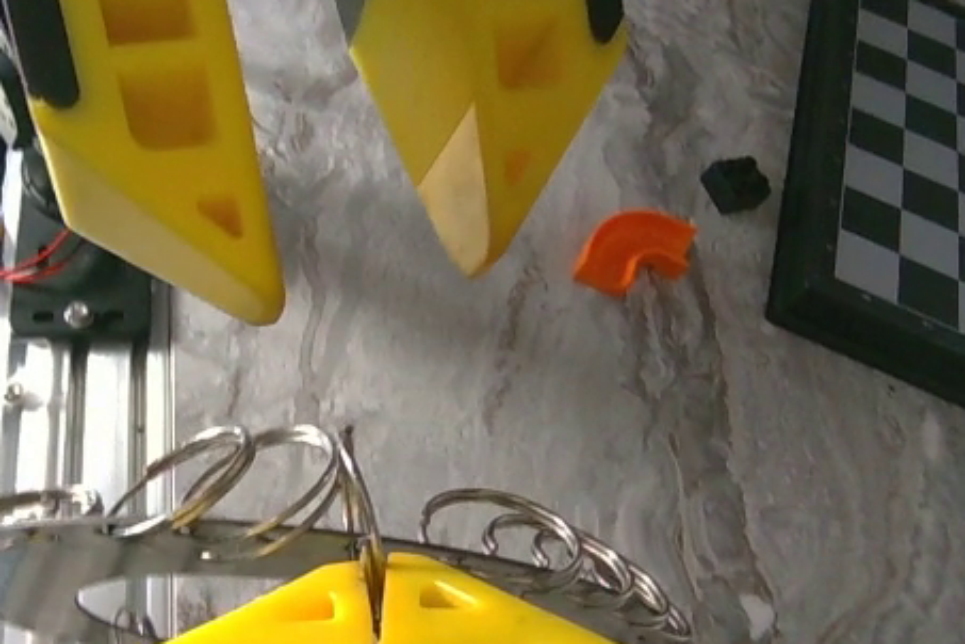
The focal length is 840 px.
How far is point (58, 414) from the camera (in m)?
0.41
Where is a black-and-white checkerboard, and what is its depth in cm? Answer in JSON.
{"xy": [942, 197], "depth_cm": 55.0}
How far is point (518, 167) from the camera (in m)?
0.12
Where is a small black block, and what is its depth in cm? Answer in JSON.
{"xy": [738, 186], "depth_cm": 55.1}
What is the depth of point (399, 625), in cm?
7.5
